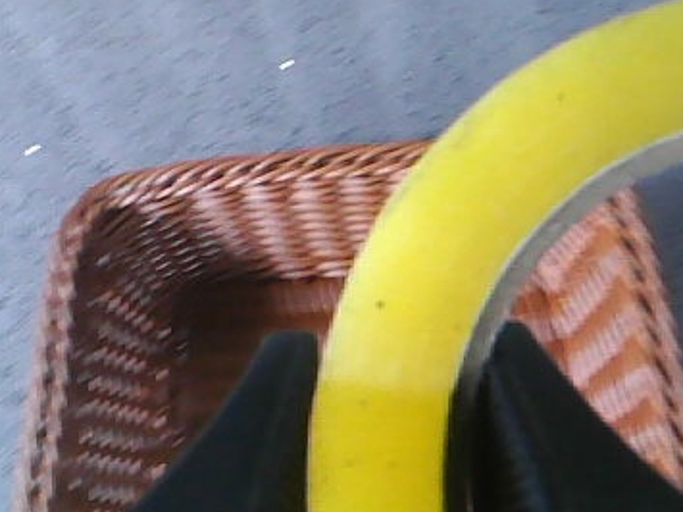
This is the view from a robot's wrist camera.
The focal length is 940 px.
more distant of the spot at column 181, row 193 / the spot at column 235, row 462 = the spot at column 181, row 193
Euclidean the spot at column 391, row 285–the spot at column 83, row 206 = 345 mm
the spot at column 235, row 470 camera range = 82 mm
depth reading for the spot at column 391, row 285 = 97 mm
the spot at column 152, row 337 vs the spot at column 368, row 258 nearer camera = the spot at column 368, row 258
the spot at column 83, row 206 range from camera = 420 mm
